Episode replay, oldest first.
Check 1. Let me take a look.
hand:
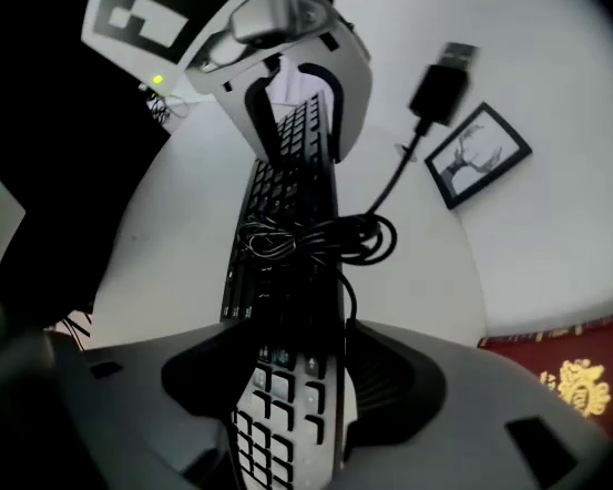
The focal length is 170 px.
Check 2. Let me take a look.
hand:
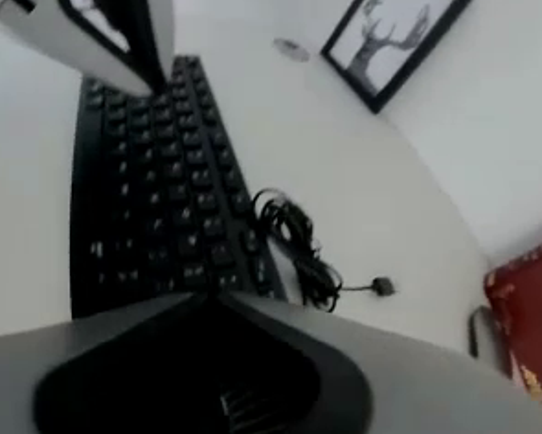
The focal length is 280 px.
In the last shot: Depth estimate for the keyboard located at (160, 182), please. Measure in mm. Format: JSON {"result_mm": 174}
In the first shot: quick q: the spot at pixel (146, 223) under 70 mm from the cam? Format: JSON {"result": false}
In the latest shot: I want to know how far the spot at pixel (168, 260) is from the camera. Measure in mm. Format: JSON {"result_mm": 154}
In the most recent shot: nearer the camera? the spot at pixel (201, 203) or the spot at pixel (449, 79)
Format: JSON {"result": "spot at pixel (201, 203)"}
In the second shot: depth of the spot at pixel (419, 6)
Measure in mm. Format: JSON {"result_mm": 291}
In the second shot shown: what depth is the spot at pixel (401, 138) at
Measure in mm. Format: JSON {"result_mm": 387}
